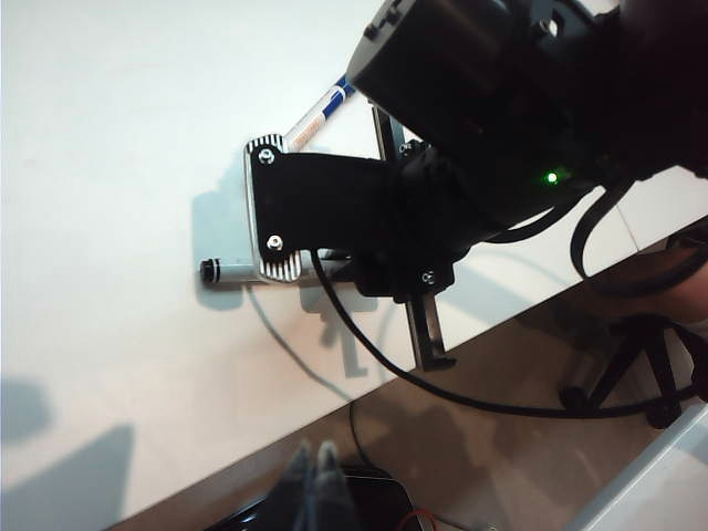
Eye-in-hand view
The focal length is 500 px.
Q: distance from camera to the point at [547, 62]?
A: It's 167 millimeters away.
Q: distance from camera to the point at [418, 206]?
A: It's 248 millimeters away.
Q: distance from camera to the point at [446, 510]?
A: It's 1234 millimeters away.
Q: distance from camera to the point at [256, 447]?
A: It's 311 millimeters away.
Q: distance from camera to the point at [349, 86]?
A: It's 422 millimeters away.
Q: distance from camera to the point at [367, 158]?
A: It's 261 millimeters away.
